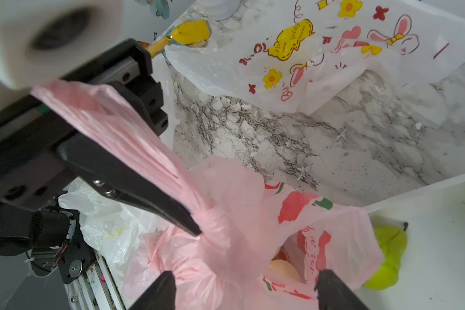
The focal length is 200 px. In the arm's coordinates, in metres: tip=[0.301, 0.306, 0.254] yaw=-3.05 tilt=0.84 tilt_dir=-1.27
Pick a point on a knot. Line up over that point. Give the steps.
Knot: pixel (216, 226)
Where the gripper would land: (277, 258)
Error right in the image ≈ -0.013 m
Error up in the image ≈ 0.024 m
Image right, in the arm's axes = (cos(yaw), sin(yaw)) = (cos(-3.05), sin(-3.05)) = (-0.996, -0.091)
Image up, in the arm's axes = (-sin(yaw), cos(yaw)) = (0.091, -0.996)
Move = error right · image right + error up · image up = -0.013 · (-0.996, -0.091) + 0.024 · (0.091, -0.996) = (0.015, -0.023) m
Target = tip + move = (0.301, 0.306) + (0.015, -0.023) = (0.316, 0.283) m
Length of the move = √(0.015² + (-0.023)²) = 0.027 m
Lined up before the move (within 0.02 m)? 0.027 ≥ 0.02, so no
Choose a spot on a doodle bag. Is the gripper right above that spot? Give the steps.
Doodle bag: pixel (326, 49)
Where the gripper would land: (277, 258)
Error right in the image ≈ 0.095 m
Error up in the image ≈ 0.282 m
Image right, in the arm's axes = (cos(yaw), sin(yaw)) = (cos(-3.05), sin(-3.05)) = (-0.996, -0.091)
Image up, in the arm's axes = (-sin(yaw), cos(yaw)) = (0.091, -0.996)
Move = error right · image right + error up · image up = 0.095 · (-0.996, -0.091) + 0.282 · (0.091, -0.996) = (-0.069, -0.290) m
Target = tip + move = (0.301, 0.306) + (-0.069, -0.290) = (0.232, 0.016) m
Length of the move = √((-0.069)² + (-0.290)²) = 0.298 m
Lined up (within 0.02 m)? 0.298 ≥ 0.02, so no
